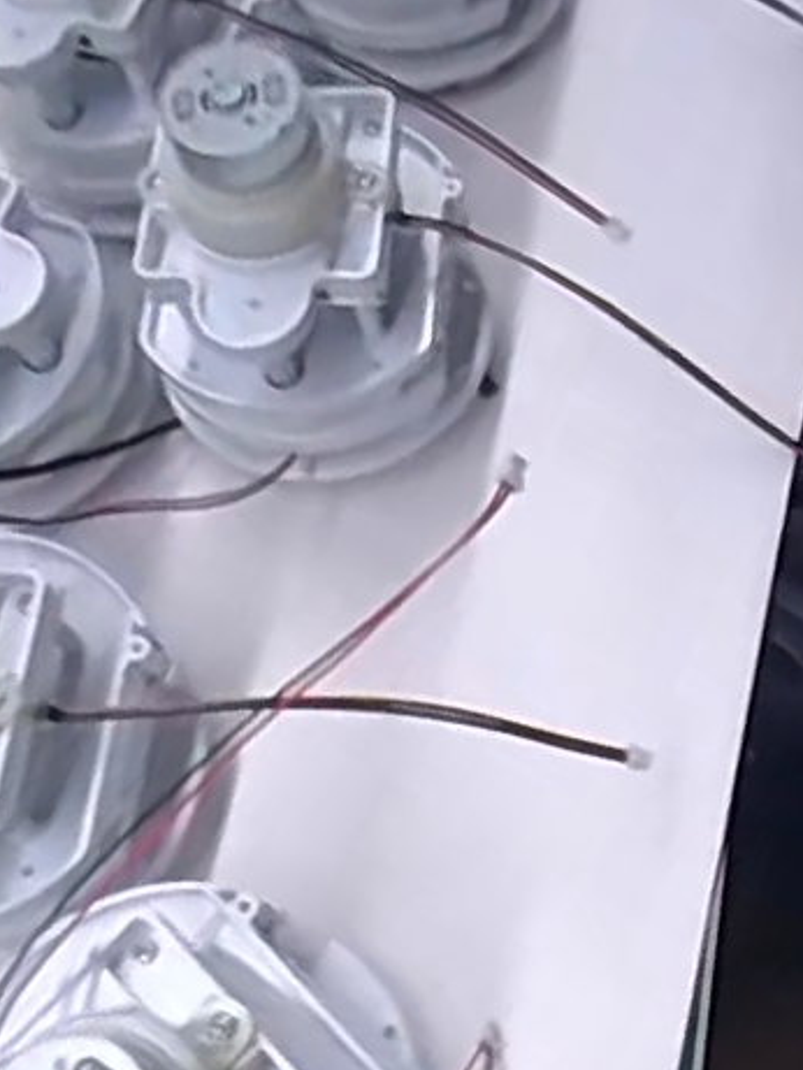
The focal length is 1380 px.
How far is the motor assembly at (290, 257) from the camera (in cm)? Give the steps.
Endpoints: (256, 38), (256, 471)
True size ~ 8.3 cm
Size in the image = 471 - 38 = 433 px
Distance = focal length * true size / size in the image = 1380 * 8.3 / 433 = 26.5 cm
